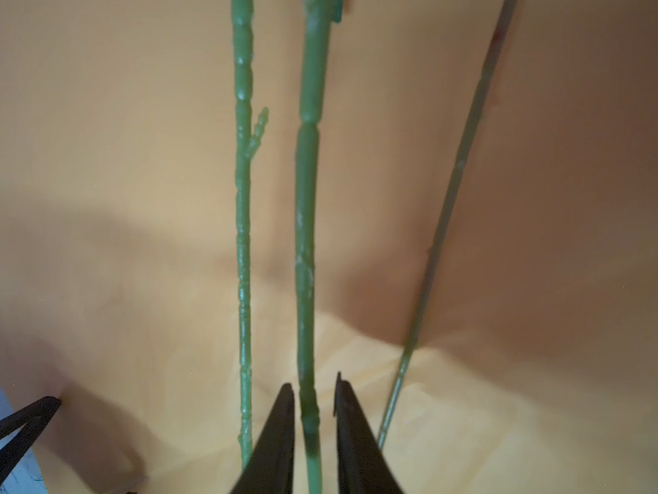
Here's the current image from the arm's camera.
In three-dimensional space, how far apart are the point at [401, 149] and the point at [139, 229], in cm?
~14.3 cm.

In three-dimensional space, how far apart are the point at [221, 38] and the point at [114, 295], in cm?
~14.9 cm.

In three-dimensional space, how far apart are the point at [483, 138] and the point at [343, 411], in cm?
~9.3 cm.

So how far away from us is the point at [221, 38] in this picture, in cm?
~11.7 cm.

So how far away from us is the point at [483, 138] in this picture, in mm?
~96 mm.

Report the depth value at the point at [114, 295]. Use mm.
~164 mm.

